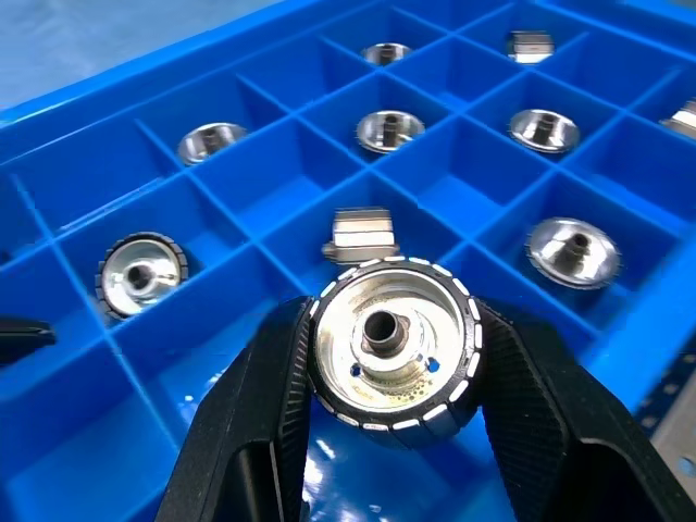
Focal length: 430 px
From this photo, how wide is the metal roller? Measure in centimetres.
3.3 cm
